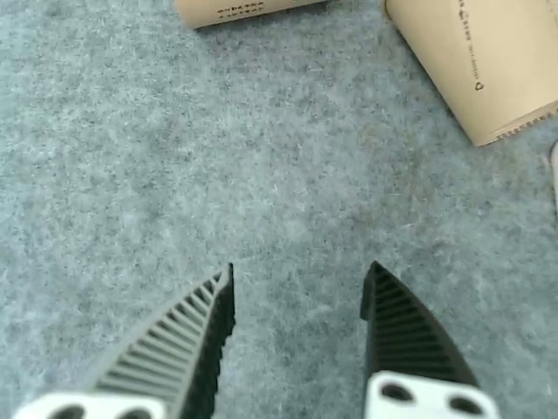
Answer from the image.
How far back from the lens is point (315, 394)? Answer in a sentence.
I'd say 0.157 metres.
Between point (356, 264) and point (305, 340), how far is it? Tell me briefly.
Best guess: 0.039 metres.
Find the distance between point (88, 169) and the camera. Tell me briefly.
About 0.182 metres from the camera.
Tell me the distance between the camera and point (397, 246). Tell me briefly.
Maybe 0.174 metres.
